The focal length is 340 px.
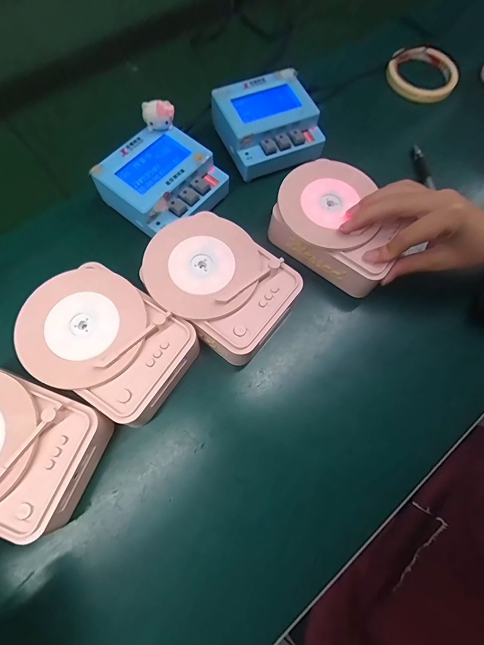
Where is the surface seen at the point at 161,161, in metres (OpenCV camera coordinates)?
(-0.083, -0.165, 0.344)

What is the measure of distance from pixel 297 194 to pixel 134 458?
0.930ft

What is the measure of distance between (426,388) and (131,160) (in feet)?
1.278

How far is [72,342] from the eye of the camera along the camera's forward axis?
270mm

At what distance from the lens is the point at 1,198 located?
391 mm

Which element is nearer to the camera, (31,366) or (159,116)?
(31,366)

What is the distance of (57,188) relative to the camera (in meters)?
0.396

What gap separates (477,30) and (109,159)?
21.77 inches

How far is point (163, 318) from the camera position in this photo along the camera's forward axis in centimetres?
27.1

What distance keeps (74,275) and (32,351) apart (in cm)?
7.1

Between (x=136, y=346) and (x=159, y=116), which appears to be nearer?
(x=136, y=346)

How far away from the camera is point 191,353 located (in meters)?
0.293

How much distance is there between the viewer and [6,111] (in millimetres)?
443

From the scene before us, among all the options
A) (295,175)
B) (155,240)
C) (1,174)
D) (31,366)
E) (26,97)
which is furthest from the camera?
(26,97)

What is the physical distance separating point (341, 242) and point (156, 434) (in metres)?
0.241

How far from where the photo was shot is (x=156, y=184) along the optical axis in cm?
33.2

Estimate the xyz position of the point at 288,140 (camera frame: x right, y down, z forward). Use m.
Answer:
(0.051, -0.202, 0.374)

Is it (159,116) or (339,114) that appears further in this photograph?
(339,114)

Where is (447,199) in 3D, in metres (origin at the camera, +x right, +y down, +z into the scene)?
(0.169, -0.102, 0.278)

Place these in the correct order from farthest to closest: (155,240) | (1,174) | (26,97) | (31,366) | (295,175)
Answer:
1. (26,97)
2. (1,174)
3. (295,175)
4. (155,240)
5. (31,366)

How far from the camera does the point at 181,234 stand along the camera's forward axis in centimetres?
30.6

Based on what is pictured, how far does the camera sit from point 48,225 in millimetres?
364

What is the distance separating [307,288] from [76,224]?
0.261 metres
